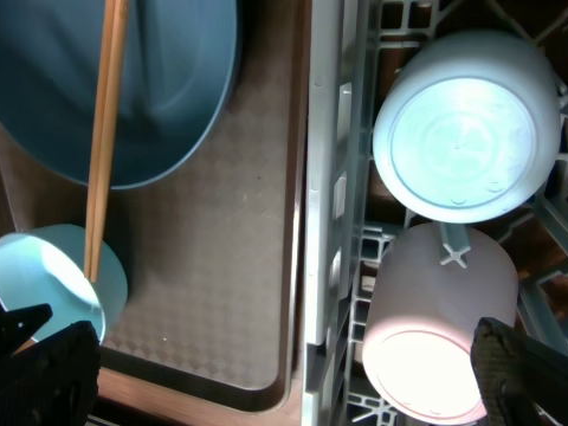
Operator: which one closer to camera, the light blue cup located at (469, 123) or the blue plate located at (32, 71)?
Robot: The light blue cup
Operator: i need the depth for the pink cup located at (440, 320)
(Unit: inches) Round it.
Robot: 6 inches
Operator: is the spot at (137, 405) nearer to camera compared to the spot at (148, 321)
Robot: No
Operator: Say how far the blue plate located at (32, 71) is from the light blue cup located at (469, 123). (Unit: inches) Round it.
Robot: 12 inches
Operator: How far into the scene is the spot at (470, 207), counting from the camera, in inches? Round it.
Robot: 5 inches
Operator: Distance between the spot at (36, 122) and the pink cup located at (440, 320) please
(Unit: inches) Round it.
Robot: 11 inches
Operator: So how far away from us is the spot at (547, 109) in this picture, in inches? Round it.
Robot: 5 inches
